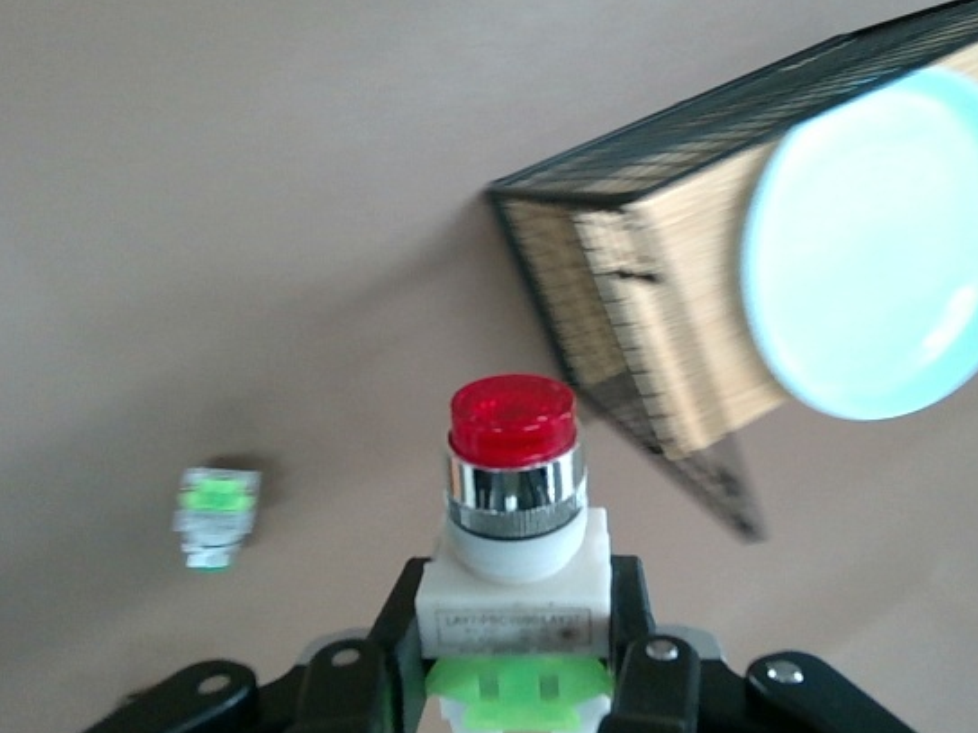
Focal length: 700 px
If you were aiming the camera, would you swing it right or left to put the plate at column 892, row 229 dead centre?
Answer: right
If every pixel's y were replaced by height minus y, which side would the plate at column 892, row 229 land on, right or left?
Answer: right
Would making a life-size cutout of the plate at column 892, row 229 as large as the red cap at column 512, row 422 really is require scaling it down?
Answer: yes
